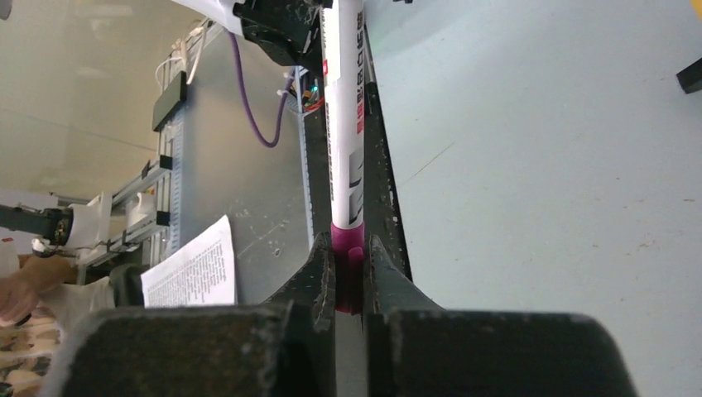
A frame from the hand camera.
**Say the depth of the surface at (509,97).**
roughly 32.7cm

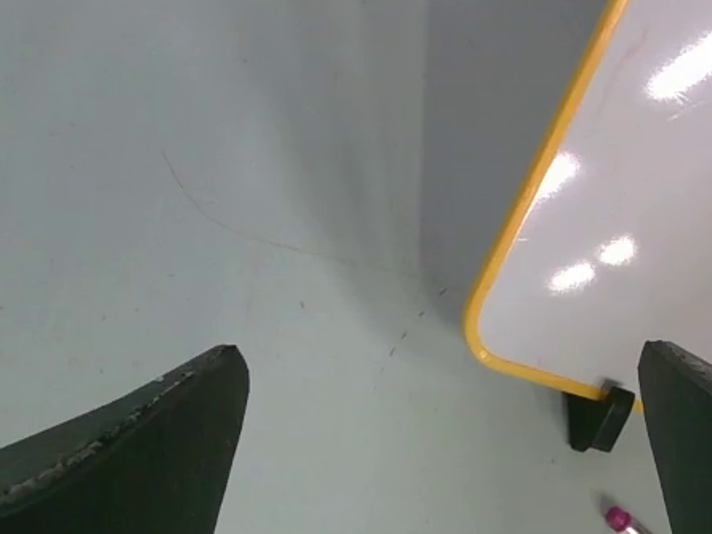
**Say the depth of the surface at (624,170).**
roughly 27.3cm

